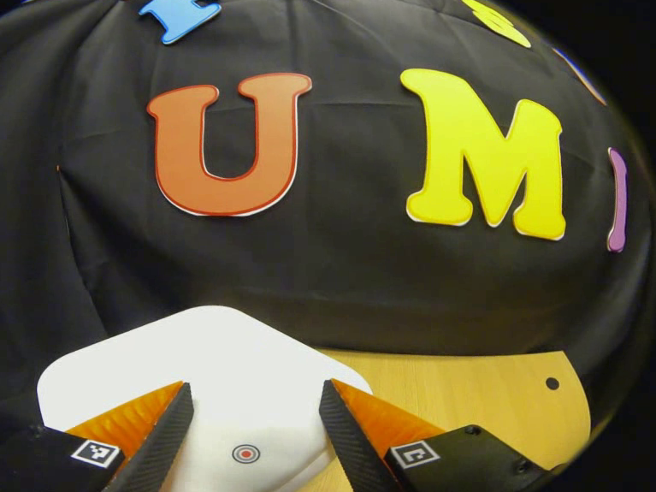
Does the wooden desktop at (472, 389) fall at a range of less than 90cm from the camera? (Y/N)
Y.

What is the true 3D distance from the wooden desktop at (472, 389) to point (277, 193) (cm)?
Looks like 55.0cm.

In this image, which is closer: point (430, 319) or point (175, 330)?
Point (175, 330) is closer to the camera.

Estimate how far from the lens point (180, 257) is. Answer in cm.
I'd say 44.7cm.

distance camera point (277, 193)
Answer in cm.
Depth: 41.4cm.

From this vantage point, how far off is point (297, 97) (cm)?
Roughly 38.1cm.

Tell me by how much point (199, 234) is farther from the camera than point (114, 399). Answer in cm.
33.0cm behind.

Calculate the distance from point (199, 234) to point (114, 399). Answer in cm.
36.8cm

